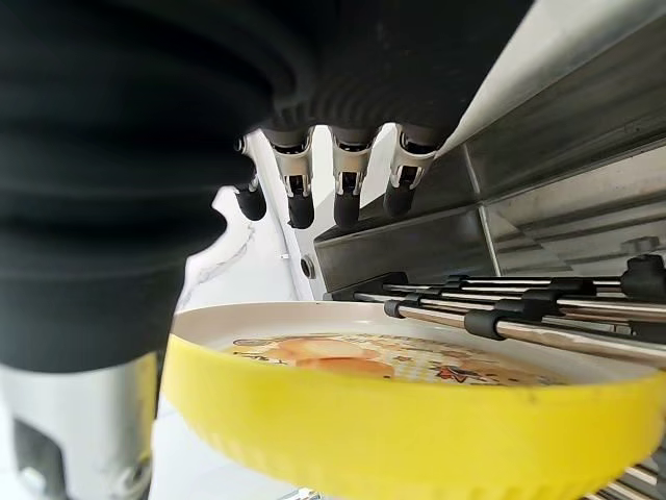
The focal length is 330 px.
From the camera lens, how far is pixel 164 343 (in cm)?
6.7

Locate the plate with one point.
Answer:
(416,416)

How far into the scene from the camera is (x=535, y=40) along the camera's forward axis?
108 mm

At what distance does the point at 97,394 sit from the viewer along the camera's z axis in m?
0.057

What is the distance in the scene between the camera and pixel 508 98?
14.0 cm

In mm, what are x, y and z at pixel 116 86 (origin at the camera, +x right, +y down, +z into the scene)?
(-26, -23, 42)

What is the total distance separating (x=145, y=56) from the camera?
4.2 centimetres

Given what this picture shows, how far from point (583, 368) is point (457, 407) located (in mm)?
94

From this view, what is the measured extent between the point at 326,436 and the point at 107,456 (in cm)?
5.2

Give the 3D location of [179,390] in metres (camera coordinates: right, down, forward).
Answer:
(-0.056, 0.050, 0.133)

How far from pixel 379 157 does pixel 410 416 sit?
0.153 m

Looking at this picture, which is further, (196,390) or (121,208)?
(196,390)

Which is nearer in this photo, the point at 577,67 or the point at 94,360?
the point at 94,360

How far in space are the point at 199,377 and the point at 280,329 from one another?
139mm

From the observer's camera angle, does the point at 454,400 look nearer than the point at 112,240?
No

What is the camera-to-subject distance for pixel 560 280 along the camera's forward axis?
0.583ft

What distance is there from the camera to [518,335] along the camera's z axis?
0.147 m

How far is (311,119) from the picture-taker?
82mm
